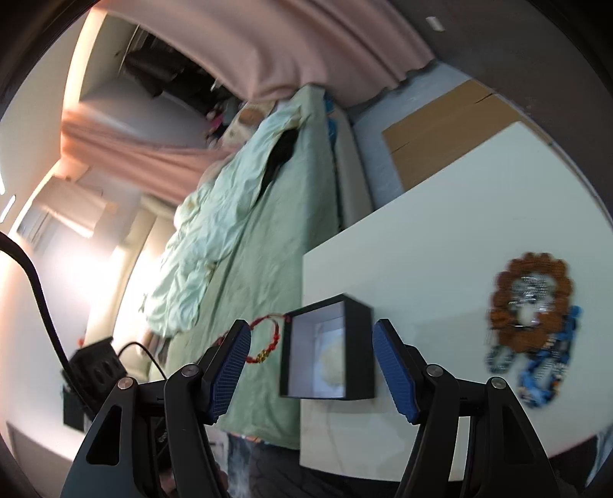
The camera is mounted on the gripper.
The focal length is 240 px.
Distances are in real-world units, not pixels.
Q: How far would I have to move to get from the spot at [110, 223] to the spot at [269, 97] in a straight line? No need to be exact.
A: Roughly 193 cm in a straight line.
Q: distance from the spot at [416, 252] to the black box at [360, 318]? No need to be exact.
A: 11 cm or so.
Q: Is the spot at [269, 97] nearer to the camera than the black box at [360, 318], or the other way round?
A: The black box at [360, 318], I think.
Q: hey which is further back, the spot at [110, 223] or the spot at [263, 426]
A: The spot at [110, 223], I'd say.
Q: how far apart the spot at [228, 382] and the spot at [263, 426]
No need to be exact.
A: About 34 cm.
